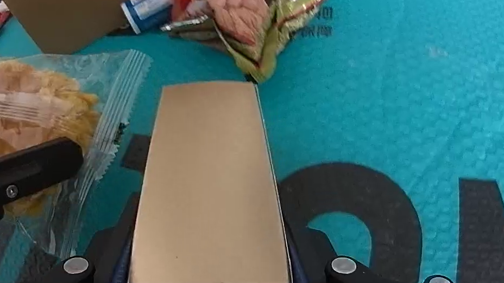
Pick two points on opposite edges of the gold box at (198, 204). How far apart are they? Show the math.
Real span ≈ 4.3 cm
Edge pixels: (138, 204), (279, 204)
Apparent span = 279 - 138 = 141 px
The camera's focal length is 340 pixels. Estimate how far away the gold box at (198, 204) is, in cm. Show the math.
Depth = focal length * real span / apparent span = 340 * 4.3 / 141 = 10.4 cm
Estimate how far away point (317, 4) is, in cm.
19.8
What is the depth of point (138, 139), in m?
0.197
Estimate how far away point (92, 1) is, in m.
0.244
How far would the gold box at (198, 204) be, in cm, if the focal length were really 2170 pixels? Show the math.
Depth = focal length * real span / apparent span = 2170 * 4.3 / 141 = 66.2 cm
